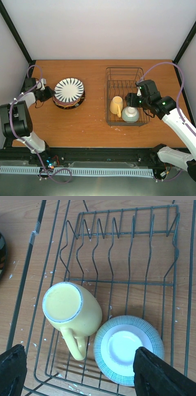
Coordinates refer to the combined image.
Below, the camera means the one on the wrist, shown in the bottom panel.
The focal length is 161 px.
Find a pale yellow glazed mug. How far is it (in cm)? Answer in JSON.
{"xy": [70, 308], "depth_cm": 20.4}
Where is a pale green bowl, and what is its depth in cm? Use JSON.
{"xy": [127, 348], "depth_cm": 21.3}
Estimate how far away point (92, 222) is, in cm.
36.7
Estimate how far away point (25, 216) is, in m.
0.436
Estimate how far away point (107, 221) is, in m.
0.355
